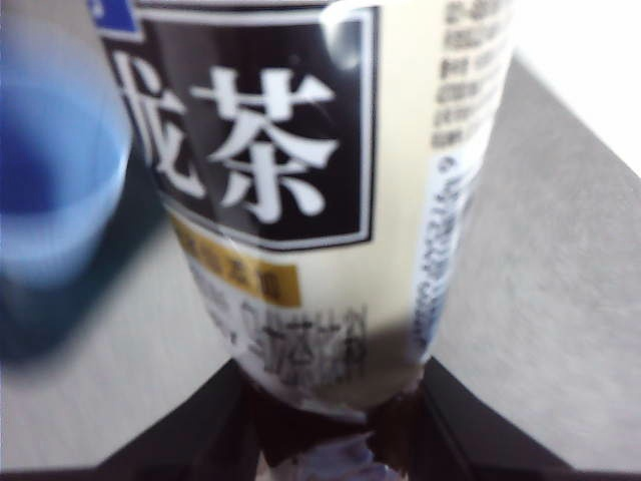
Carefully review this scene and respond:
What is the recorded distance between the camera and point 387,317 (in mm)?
65

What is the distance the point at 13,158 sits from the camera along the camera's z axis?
0.785ft

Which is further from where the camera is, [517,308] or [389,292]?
[517,308]

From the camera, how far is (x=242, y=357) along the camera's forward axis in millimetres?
75

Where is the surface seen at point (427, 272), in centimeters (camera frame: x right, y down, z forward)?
(1.4, 0.5, 6.3)

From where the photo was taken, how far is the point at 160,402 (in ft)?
0.962

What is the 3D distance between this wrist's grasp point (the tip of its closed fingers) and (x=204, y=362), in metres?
0.214

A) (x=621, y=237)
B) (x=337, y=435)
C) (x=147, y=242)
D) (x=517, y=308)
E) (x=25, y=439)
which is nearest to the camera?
(x=337, y=435)

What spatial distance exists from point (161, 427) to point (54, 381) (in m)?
0.243

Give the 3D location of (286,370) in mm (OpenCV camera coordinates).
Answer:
(-7, 21, 71)

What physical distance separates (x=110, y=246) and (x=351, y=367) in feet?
0.896

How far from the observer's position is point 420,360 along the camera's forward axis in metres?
0.078

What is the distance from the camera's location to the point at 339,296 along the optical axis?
0.199 feet

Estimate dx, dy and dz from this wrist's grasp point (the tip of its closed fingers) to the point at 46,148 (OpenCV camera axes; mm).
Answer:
(-151, -78, 119)

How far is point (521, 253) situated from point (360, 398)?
473mm

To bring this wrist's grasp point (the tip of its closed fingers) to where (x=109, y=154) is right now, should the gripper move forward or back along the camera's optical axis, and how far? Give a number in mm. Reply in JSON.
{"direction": "forward", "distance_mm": 102}

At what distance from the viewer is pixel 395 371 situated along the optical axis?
0.074m

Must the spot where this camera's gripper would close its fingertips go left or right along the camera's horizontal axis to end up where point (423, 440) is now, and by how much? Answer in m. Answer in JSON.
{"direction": "right", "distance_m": 0.017}

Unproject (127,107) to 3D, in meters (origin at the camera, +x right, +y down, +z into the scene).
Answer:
(-0.025, -0.016, 0.056)

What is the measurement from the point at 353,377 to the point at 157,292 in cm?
26.7

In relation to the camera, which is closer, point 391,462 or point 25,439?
point 391,462

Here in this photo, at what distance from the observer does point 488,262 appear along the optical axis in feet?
1.549

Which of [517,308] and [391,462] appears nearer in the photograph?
[391,462]

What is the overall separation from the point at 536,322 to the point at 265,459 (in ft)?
1.473

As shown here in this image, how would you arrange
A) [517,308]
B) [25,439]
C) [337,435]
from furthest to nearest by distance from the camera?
[517,308] → [25,439] → [337,435]

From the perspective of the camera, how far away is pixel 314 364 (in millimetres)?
69
